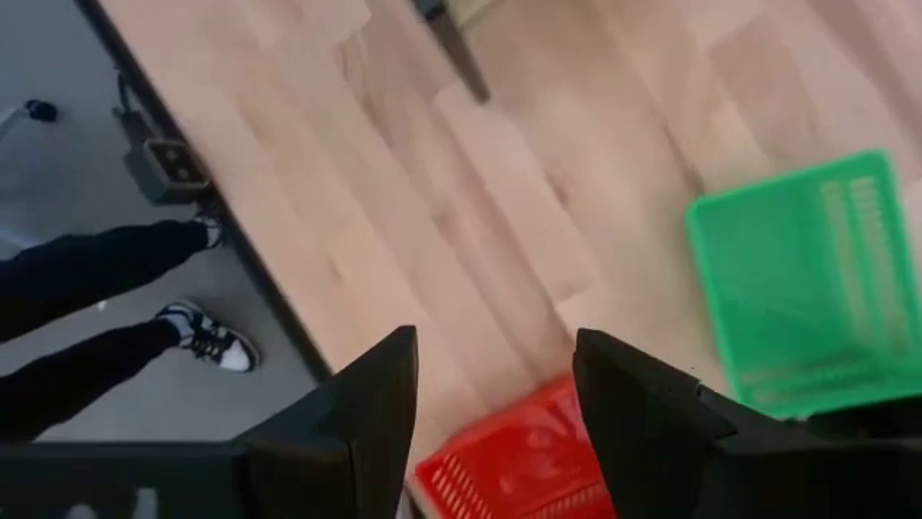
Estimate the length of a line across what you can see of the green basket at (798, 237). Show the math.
Real size ≈ 15.3 cm
Edge pixels: (785, 176), (834, 408)
Size in pixels = √((834 - 785)² + (408 - 176)²) = 237 px
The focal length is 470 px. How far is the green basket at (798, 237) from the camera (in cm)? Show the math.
Distance = focal length · real size / size in pixels = 470 · 15.3 / 237 = 30.3 cm
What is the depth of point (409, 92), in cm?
36.9
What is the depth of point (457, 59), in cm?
36.0
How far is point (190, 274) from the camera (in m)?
1.370
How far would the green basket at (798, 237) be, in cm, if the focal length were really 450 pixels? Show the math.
Distance = focal length · real size / size in pixels = 450 · 15.3 / 237 = 29.1 cm
